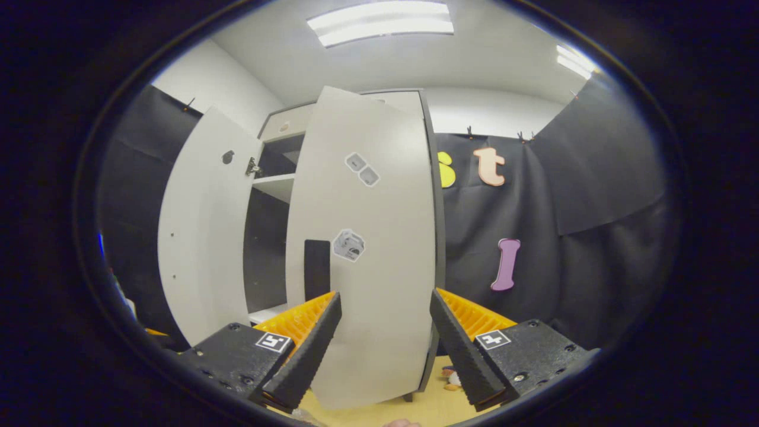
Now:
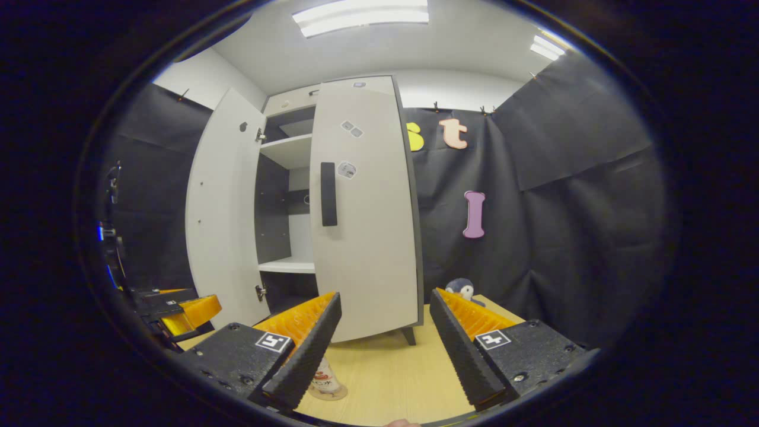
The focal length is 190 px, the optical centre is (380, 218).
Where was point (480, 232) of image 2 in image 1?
[509, 284]
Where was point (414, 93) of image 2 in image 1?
[446, 116]
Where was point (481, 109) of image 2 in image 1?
[519, 135]
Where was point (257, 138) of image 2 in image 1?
[247, 171]
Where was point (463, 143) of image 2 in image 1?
[501, 179]
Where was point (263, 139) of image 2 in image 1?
[257, 171]
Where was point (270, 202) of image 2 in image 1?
[268, 246]
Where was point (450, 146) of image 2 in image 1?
[485, 182]
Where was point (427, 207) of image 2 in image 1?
[454, 256]
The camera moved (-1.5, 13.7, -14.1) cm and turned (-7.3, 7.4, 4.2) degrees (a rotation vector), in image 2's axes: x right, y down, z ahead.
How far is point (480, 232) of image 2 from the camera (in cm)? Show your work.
In image 1: (509, 284)
Lens distortion: too large to triangulate
Estimated depth ≈ 99.6 cm
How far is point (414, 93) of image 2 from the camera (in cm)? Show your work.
In image 1: (446, 116)
Lens distortion: too large to triangulate
Estimated depth ≈ 111.6 cm
